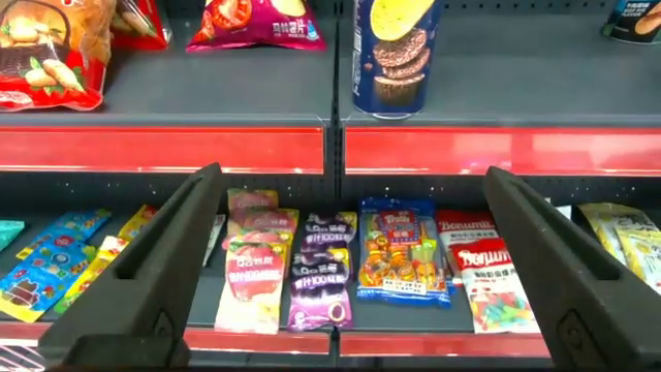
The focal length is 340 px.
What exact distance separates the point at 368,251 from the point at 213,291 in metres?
0.289

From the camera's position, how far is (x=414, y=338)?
1.837 ft

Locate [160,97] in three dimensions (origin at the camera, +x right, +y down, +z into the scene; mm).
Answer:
(-160, -91, 325)

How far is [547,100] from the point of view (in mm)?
308

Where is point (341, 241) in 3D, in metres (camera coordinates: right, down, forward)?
(0.026, 0.096, 0.669)

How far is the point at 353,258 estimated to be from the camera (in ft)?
2.130

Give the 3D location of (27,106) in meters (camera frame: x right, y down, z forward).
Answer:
(-0.274, -0.079, 0.311)

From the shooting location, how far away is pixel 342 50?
406 millimetres

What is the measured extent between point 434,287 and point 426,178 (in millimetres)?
236

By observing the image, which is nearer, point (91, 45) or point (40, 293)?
point (91, 45)

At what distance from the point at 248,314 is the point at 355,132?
0.413 m

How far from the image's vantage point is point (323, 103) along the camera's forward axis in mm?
313

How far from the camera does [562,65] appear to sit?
0.366 metres

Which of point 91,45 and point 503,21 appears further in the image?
point 503,21

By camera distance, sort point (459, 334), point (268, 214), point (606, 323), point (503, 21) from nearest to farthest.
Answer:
point (606, 323) → point (503, 21) → point (459, 334) → point (268, 214)

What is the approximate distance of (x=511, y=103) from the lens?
306mm

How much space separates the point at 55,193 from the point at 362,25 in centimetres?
84.6

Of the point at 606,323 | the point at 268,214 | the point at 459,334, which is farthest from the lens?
the point at 268,214

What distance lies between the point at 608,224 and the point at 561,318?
2.495 feet

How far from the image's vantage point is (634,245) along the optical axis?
629mm

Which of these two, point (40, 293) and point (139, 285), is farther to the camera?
point (40, 293)

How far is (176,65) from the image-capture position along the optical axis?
38.2 centimetres

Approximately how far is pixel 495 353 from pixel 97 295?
0.644m
